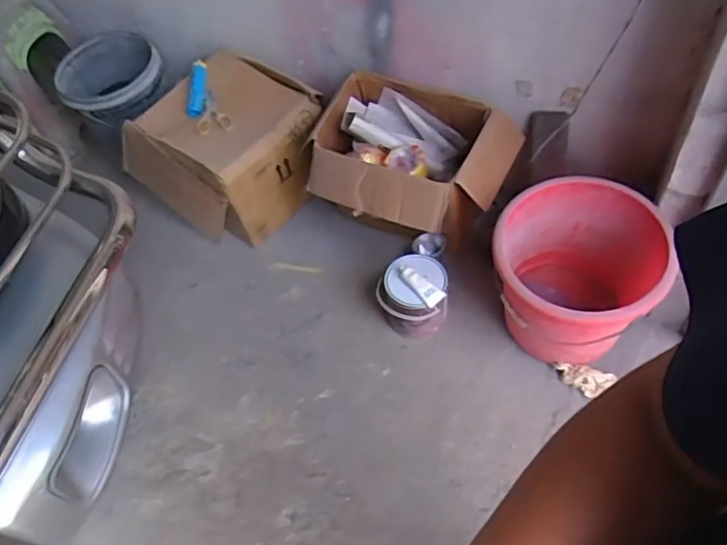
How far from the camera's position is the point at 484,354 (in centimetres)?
151.2

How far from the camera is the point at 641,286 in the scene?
1596 millimetres

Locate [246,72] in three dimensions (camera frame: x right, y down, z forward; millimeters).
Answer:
(-362, -622, 1847)

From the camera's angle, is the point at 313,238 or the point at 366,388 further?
the point at 313,238

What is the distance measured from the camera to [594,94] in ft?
4.54

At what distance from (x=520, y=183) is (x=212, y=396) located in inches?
40.16

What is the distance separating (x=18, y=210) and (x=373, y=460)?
0.92 metres

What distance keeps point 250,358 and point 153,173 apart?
0.68 meters

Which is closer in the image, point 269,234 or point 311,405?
point 311,405

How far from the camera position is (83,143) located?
86.38 inches

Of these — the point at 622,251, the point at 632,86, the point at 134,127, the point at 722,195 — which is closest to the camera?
the point at 722,195

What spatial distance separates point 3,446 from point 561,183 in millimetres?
1216

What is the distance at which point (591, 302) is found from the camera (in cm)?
165.8

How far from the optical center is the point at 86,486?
794 millimetres

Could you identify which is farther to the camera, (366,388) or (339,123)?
(339,123)

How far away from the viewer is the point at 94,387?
832 millimetres

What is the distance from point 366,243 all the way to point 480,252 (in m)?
0.36

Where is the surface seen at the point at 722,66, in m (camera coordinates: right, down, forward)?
(0.630, -0.362, 1.037)

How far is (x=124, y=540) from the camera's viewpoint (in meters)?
1.35

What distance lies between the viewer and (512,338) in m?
1.54

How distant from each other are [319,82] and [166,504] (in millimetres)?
1314

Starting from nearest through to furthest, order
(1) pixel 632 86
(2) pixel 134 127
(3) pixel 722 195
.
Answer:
1. (3) pixel 722 195
2. (1) pixel 632 86
3. (2) pixel 134 127

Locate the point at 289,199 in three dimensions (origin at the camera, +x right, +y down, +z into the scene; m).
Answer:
(-0.229, -0.227, 1.840)
